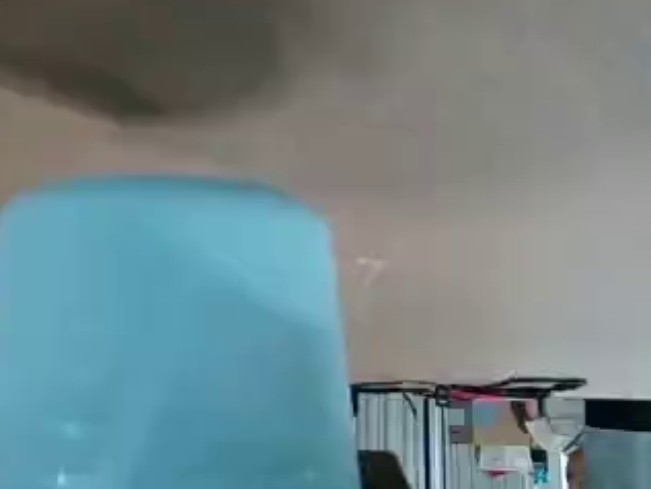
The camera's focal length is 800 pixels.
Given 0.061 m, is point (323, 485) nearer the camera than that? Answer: No
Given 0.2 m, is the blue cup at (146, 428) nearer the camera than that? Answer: Yes
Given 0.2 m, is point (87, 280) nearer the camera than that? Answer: Yes
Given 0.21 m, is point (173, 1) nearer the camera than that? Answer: Yes
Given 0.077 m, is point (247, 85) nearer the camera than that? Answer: No
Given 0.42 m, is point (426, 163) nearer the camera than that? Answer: Yes
